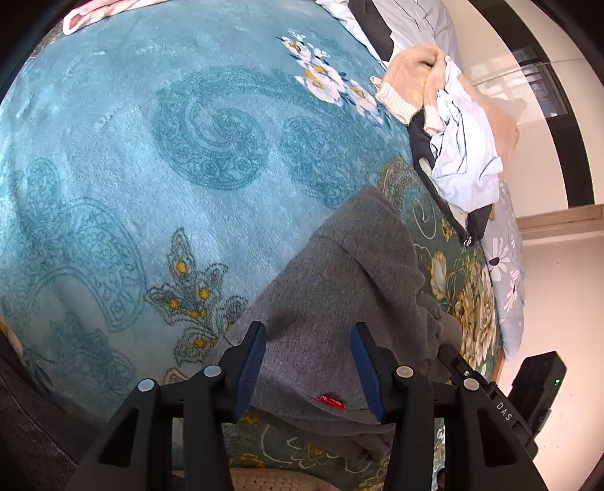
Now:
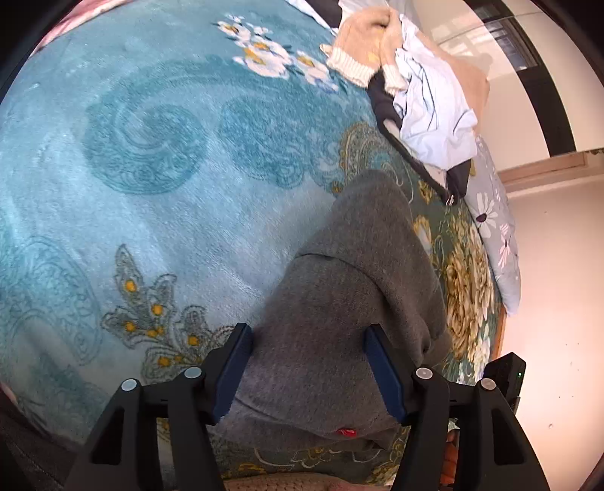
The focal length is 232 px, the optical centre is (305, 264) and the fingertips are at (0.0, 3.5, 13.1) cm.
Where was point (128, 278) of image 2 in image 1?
[181, 260]
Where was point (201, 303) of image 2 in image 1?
[245, 295]
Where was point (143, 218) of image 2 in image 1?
[205, 208]
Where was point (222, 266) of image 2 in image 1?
[269, 266]
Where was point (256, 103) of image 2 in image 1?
[313, 125]
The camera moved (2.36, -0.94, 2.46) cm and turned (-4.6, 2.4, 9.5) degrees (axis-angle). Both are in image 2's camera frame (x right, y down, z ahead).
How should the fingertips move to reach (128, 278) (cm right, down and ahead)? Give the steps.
In image 1: (181, 260)
Lens distortion: too large to triangulate
Depth ≈ 12.5 cm
Right of the camera ≈ -12.1 cm
Down from the camera ≈ 1.0 cm
From the fingertips = (right, down, depth) − fingertips = (-12.1, 1.0, 12.5) − (0.0, 3.5, 13.1) = (-12.1, -2.5, -0.6) cm
Between the fingers? no
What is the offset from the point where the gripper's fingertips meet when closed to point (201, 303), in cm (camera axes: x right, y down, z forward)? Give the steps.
In image 1: (245, 295)
Lens distortion: too large to triangulate
Depth ≈ 15.3 cm
Right of the camera ≈ -7.4 cm
Down from the camera ≈ 2.8 cm
From the fingertips = (right, down, depth) − fingertips = (-7.4, 2.8, 15.3) − (0.0, 3.5, 13.1) = (-7.4, -0.7, 2.2) cm
Between the fingers? no
